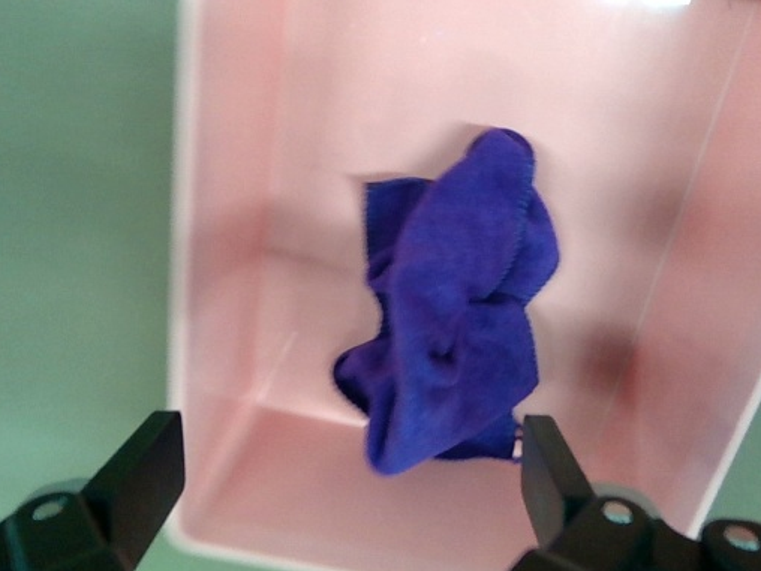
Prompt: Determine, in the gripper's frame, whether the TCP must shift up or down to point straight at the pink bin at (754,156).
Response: Shift up.

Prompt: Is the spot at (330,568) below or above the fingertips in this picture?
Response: The spot at (330,568) appears below the fingertips in the picture.

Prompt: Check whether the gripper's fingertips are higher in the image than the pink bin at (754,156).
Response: No.

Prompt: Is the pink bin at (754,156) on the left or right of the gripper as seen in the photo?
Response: Easy: right.

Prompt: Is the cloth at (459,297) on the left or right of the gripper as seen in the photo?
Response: Easy: right.

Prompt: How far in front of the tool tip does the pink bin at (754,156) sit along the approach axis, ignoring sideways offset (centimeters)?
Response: About 9.8 centimeters, forward only.

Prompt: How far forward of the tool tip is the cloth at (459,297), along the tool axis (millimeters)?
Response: 120 millimeters.

